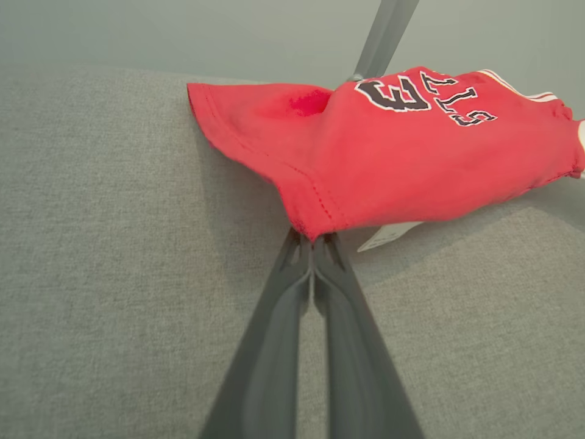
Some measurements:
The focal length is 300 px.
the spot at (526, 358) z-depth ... 17.9 cm.
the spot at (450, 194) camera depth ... 19.4 cm.
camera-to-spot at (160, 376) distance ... 13.8 cm.
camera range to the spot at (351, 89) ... 23.6 cm.
